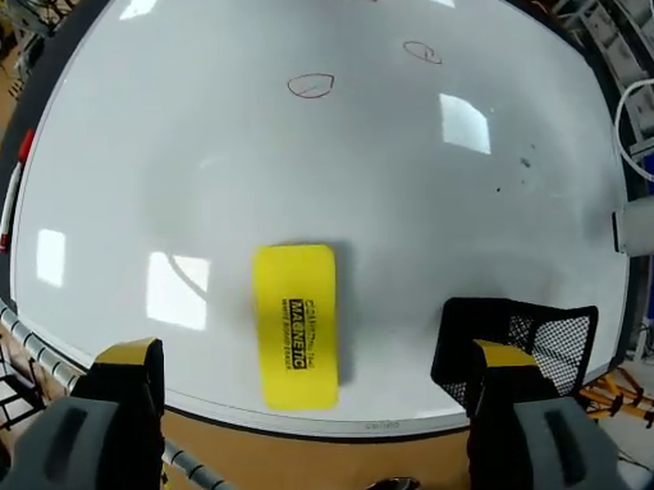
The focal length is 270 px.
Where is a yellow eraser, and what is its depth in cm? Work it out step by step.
Position in the image: (292, 276)
Opposite edges: (257, 328), (334, 326)
Span in the image = √((334 - 257)² + (328 - 326)²) = 77 px
Actual span ≈ 4.6 cm
Depth = focal length · actual span / span in the image = 270 · 4.6 / 77 = 16.1 cm
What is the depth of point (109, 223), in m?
0.18
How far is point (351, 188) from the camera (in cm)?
19.0
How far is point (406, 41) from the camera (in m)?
0.21
